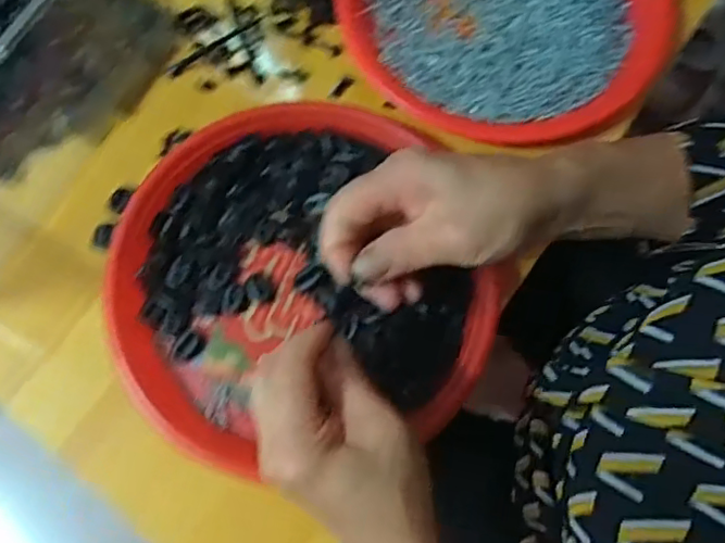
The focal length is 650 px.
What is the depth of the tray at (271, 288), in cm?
40.4
